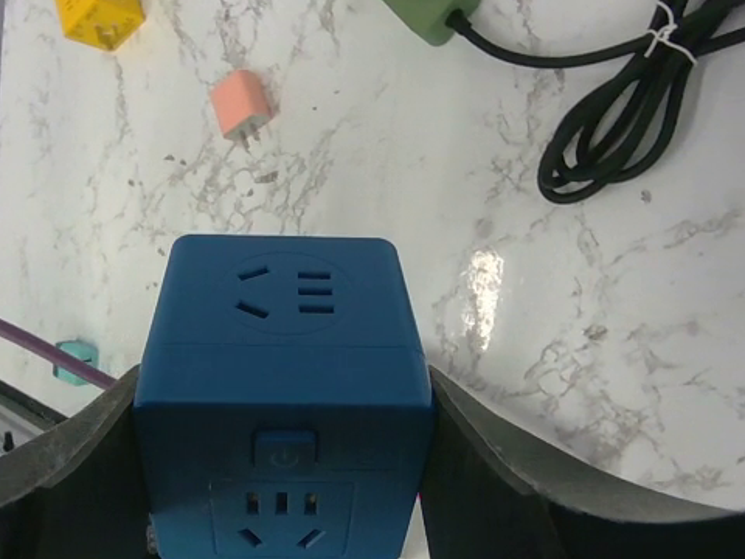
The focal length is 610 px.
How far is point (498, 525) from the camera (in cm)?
8.3
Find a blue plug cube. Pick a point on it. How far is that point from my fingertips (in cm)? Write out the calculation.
Where the fingertips would meet: at (287, 380), depth ≈ 14.9 cm
Blue plug cube: at (286, 340), depth ≈ 12.6 cm
Ahead = object depth − fingertip depth = 12.6 − 14.9 = -2.3 cm
Right of the fingertips ≈ 0.0 cm
Down from the fingertips ≈ -1.1 cm
Distance = √(ahead² + right² + down²) = √((-2.3)² + 0.0² + (-1.1)²) = 2.5 cm
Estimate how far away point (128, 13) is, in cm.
58.8
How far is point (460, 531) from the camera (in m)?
0.104
